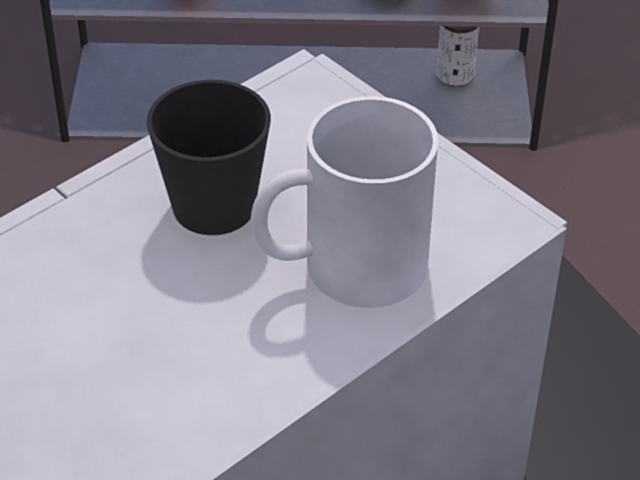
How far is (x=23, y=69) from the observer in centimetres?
269.1

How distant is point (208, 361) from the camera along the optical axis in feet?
2.990

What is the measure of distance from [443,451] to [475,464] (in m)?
0.061

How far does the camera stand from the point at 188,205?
0.966 meters

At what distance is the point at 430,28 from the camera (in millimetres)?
2781

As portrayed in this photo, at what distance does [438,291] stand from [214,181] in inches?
6.12

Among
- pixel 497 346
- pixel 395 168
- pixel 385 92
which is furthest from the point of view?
pixel 385 92

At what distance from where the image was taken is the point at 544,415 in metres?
1.232

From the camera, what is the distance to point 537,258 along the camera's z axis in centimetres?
98.7

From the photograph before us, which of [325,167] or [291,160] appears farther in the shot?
[291,160]

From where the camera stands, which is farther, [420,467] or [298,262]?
[420,467]

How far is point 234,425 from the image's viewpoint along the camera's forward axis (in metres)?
0.878

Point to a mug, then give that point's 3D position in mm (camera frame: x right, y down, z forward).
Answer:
[357, 216], at (22, -14, 888)

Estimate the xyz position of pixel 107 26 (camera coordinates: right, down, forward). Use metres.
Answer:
(-0.387, -0.389, 2.780)

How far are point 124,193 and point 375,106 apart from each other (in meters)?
0.193

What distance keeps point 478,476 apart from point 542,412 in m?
0.136

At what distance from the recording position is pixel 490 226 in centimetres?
99.4

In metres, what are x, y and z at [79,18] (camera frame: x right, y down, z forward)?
(-0.375, -0.346, 2.380)
